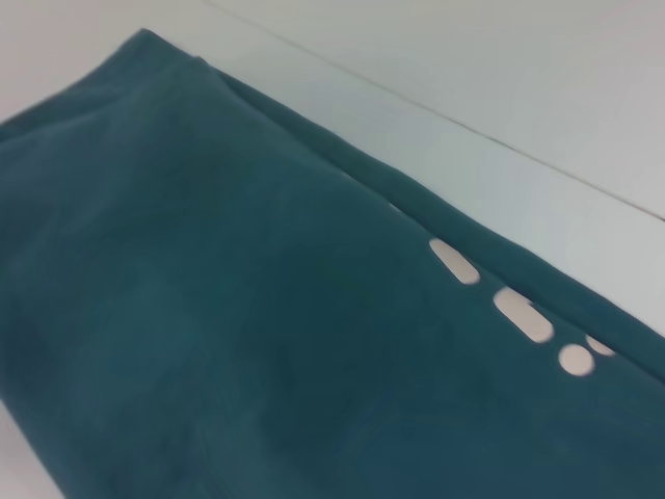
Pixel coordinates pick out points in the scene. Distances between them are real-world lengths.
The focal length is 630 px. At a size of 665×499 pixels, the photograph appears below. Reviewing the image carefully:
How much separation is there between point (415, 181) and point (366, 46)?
0.139m

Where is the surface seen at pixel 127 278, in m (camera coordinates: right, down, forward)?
(-0.114, 0.015, 0.343)

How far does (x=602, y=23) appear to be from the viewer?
457 millimetres

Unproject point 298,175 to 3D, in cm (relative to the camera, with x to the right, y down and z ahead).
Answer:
(-2.4, -4.6, 37.9)

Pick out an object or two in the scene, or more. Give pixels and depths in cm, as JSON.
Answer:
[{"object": "white table", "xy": [468, 62], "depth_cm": 44.3}]

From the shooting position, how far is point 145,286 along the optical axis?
33.9cm

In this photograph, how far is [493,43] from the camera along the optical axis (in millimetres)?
453

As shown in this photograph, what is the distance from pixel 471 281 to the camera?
322 mm

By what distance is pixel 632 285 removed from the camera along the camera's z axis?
32.8 cm

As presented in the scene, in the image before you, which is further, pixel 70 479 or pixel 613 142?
pixel 613 142

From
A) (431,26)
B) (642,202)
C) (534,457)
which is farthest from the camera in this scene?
(431,26)

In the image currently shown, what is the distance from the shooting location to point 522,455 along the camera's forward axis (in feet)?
0.912

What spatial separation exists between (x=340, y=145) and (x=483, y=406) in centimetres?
18.8

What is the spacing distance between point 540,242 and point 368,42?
0.684 feet

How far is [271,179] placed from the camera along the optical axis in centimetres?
37.9

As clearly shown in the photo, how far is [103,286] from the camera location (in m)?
0.341

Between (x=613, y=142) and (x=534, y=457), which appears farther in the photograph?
(x=613, y=142)

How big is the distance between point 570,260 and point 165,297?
218 mm
